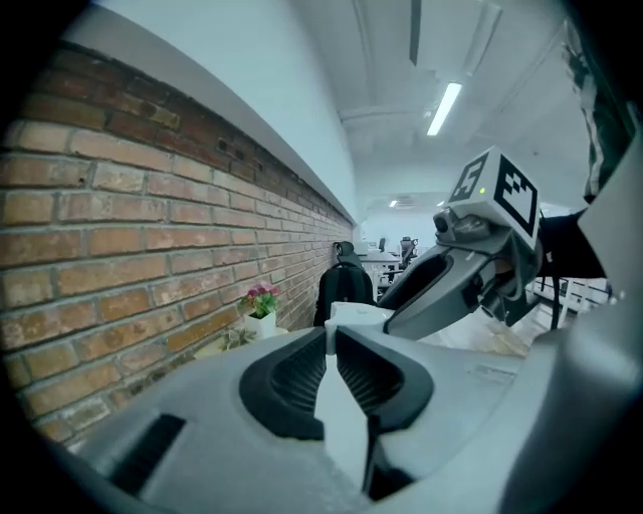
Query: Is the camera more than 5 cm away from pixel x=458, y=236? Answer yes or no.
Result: yes
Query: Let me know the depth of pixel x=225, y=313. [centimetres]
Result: 38 cm
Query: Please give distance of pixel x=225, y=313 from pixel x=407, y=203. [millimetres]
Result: 6042 mm
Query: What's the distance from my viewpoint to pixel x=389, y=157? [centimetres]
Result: 293 cm
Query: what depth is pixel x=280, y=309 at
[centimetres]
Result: 66 cm
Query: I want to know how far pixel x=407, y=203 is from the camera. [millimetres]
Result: 5021 mm
